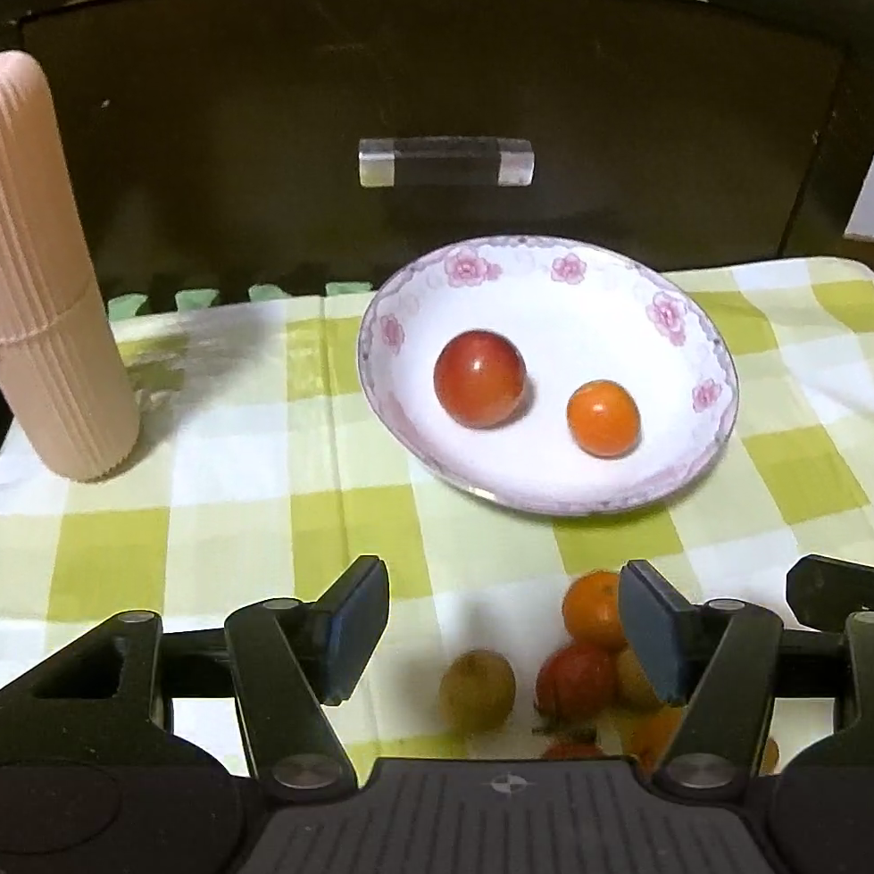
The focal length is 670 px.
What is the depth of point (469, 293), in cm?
36.9
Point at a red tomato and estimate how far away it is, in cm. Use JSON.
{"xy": [479, 379], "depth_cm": 29.5}
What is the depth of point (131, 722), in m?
0.063
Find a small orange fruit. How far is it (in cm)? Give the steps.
Position in the image: (602, 417)
Opposite edges: (601, 380), (605, 458)
Apparent size = √((605 − 601)² + (458 − 380)²) = 78 px
True size ≈ 3.6 cm
Distance from the camera = focal length × true size ÷ apparent size = 670 × 3.6 ÷ 78 = 30.9 cm
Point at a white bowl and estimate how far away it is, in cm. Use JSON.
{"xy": [676, 317], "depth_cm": 35.8}
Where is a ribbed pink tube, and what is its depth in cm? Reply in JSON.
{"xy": [19, 263], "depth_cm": 18.6}
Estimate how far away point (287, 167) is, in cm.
32.9
